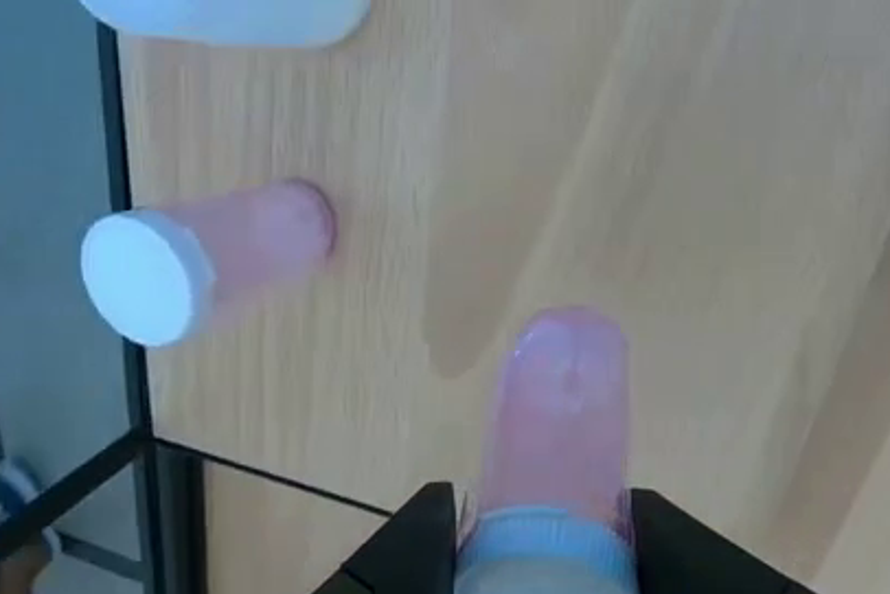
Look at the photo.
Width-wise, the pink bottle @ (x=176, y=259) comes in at 2.4 centimeters.
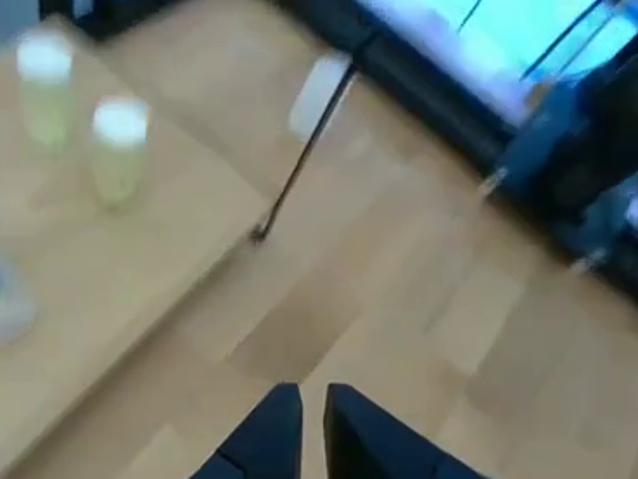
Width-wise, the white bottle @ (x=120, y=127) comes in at 2.7 centimeters.
